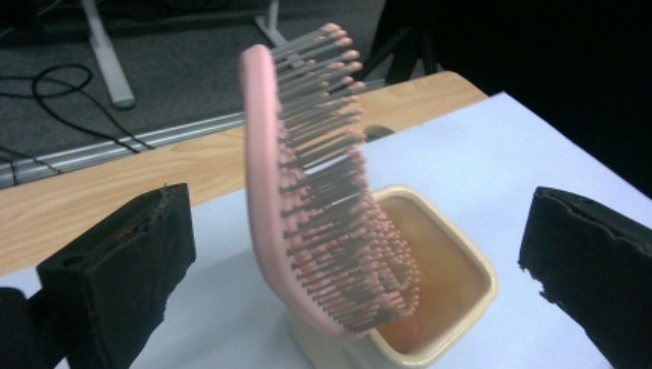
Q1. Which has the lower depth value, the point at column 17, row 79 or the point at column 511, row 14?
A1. The point at column 511, row 14

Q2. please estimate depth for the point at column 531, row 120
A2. 484 mm

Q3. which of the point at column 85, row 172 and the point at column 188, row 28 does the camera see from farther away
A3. The point at column 188, row 28

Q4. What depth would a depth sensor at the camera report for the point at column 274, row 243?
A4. 71 mm

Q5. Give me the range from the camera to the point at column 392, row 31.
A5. 1399 mm

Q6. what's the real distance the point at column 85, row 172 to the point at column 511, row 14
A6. 1153 mm

